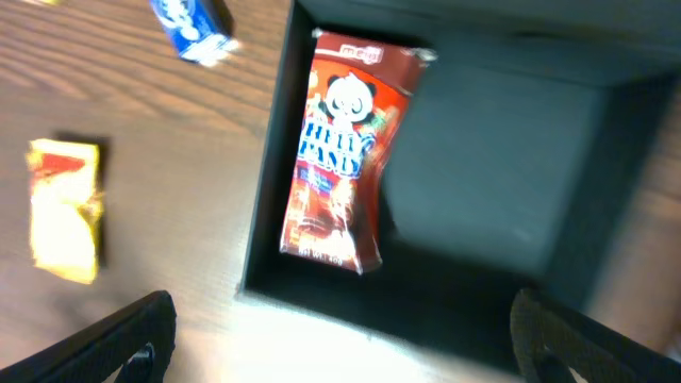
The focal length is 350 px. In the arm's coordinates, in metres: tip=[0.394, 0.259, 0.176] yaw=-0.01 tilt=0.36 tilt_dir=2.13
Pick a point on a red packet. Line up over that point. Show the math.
Red packet: at (365, 72)
Going straight down, the gripper lands at: (385, 207)
Error right in the image ≈ -0.009 m
Error up in the image ≈ 0.089 m
Image right, in the arm's axes = (cos(yaw), sin(yaw)) = (cos(-0.01), sin(-0.01)) = (1.000, -0.010)
Image up, in the arm's axes = (-sin(yaw), cos(yaw)) = (0.010, 1.000)
Move = error right × image right + error up × image up = -0.009 × (1.000, -0.010) + 0.089 × (0.010, 1.000) = (-0.008, 0.089) m
New position = tip + move = (0.394, 0.259) + (-0.008, 0.089) = (0.386, 0.348) m
Length of the move = √((-0.008)² + 0.089²) = 0.089 m
Lined up to begin with (within 0.02 m)? 0.089 ≥ 0.02, so no
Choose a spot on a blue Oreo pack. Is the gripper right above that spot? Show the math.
Blue Oreo pack: at (199, 40)
Going straight down, the gripper lands at: (385, 207)
Error right in the image ≈ -0.139 m
Error up in the image ≈ 0.125 m
Image right, in the arm's axes = (cos(yaw), sin(yaw)) = (cos(-0.01), sin(-0.01)) = (1.000, -0.010)
Image up, in the arm's axes = (-sin(yaw), cos(yaw)) = (0.010, 1.000)
Move = error right × image right + error up × image up = -0.139 × (1.000, -0.010) + 0.125 × (0.010, 1.000) = (-0.138, 0.126) m
New position = tip + move = (0.394, 0.259) + (-0.138, 0.126) = (0.256, 0.385) m
Length of the move = √((-0.138)² + 0.126²) = 0.187 m
Lined up (within 0.02 m)? 0.187 ≥ 0.02, so no
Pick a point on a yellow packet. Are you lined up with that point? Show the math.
Yellow packet: at (67, 207)
Going straight down, the gripper lands at: (385, 207)
Error right in the image ≈ -0.280 m
Error up in the image ≈ -0.009 m
Image right, in the arm's axes = (cos(yaw), sin(yaw)) = (cos(-0.01), sin(-0.01)) = (1.000, -0.010)
Image up, in the arm's axes = (-sin(yaw), cos(yaw)) = (0.010, 1.000)
Move = error right × image right + error up × image up = -0.280 × (1.000, -0.010) + (-0.009) × (0.010, 1.000) = (-0.280, -0.006) m
New position = tip + move = (0.394, 0.259) + (-0.280, -0.006) = (0.114, 0.253) m
Length of the move = √((-0.280)² + (-0.006)²) = 0.280 m
Lined up (within 0.02 m)? 0.280 ≥ 0.02, so no
